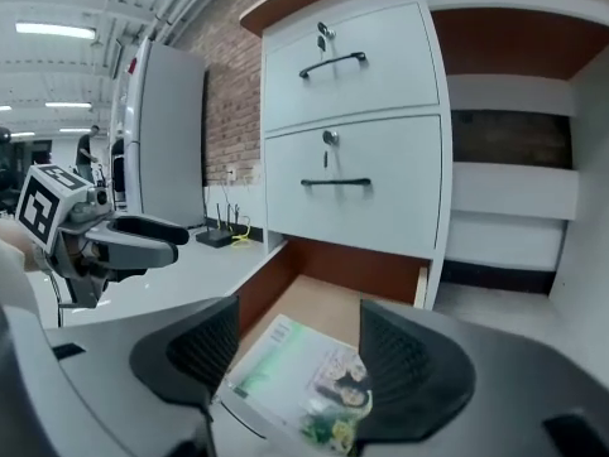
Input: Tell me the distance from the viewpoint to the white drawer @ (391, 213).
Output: Approximately 24.6 cm.
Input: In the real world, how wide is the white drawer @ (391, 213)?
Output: Looks like 18.2 cm.
